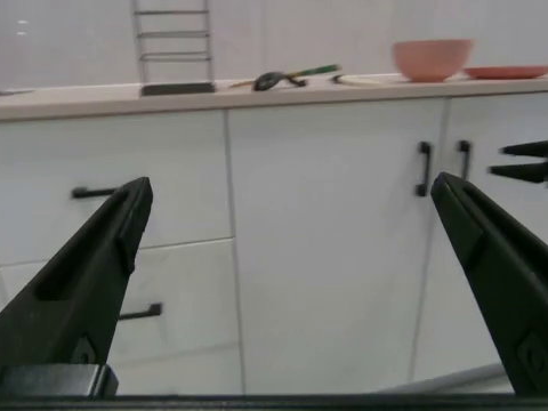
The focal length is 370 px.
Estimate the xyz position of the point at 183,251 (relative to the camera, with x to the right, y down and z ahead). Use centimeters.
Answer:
(-15.7, 8.0, 64.3)

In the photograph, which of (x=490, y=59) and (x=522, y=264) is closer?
(x=522, y=264)

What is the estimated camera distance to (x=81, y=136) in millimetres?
549

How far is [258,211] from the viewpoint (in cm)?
65.5

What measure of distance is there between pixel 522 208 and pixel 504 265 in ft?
2.840

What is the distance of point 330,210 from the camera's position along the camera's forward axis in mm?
693

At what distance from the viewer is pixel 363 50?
122.9 centimetres

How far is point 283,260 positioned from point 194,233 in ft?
0.574

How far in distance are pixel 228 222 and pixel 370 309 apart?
37.3 cm

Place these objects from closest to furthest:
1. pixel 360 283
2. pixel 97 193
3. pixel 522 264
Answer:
pixel 522 264 → pixel 97 193 → pixel 360 283

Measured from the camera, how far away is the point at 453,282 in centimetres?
83.3

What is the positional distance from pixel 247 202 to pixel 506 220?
1.804 ft

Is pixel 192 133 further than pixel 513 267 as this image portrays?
Yes

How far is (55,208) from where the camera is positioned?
57.4 centimetres

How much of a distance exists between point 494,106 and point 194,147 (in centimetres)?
56.8

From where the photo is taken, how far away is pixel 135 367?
2.265ft

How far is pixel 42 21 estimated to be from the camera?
0.985m

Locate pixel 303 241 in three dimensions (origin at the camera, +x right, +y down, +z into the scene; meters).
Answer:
(0.053, 0.067, 0.698)

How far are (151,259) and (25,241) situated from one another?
0.193 metres

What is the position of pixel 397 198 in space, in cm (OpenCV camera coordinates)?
(23.8, -1.4, 72.3)

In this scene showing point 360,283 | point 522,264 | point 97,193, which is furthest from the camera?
point 360,283

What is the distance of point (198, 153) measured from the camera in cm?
59.9

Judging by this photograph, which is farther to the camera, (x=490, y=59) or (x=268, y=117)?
(x=490, y=59)
